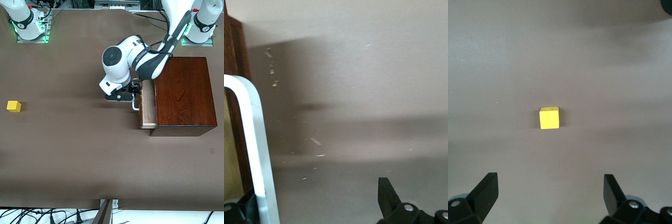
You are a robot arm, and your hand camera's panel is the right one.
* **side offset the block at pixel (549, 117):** left by 1 in
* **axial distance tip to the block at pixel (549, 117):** 13 in
